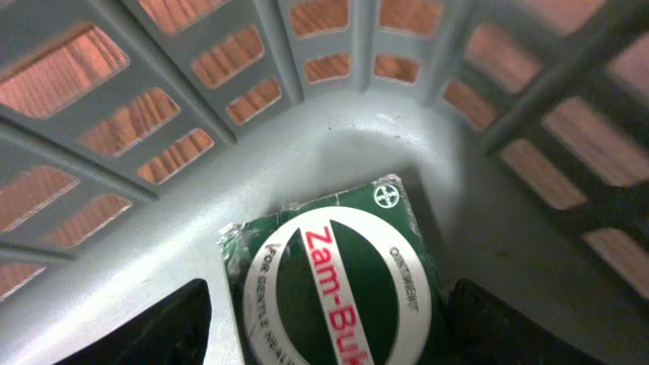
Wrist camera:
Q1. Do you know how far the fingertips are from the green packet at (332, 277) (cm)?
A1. The green packet at (332, 277) is 0.8 cm away.

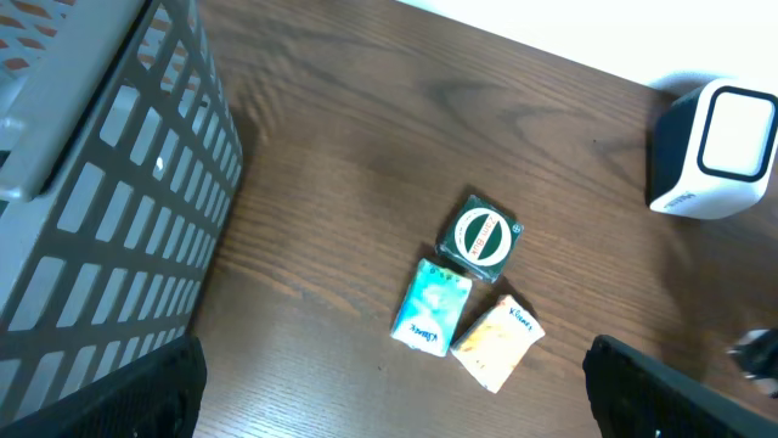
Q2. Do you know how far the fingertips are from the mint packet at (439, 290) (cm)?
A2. The mint packet at (439, 290) is 26.5 cm away.

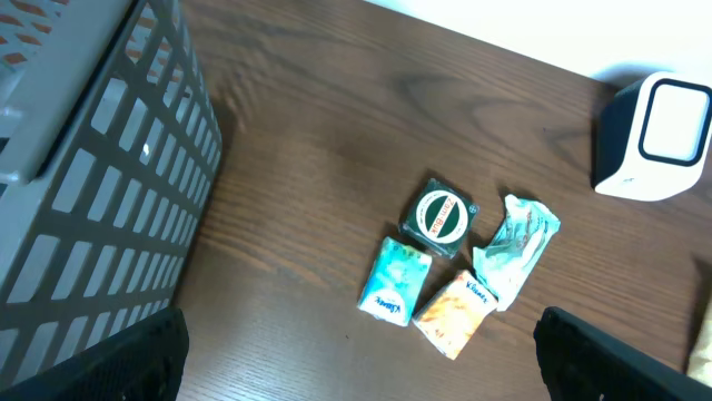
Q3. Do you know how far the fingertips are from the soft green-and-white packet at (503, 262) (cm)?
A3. The soft green-and-white packet at (503, 262) is 30.6 cm away.

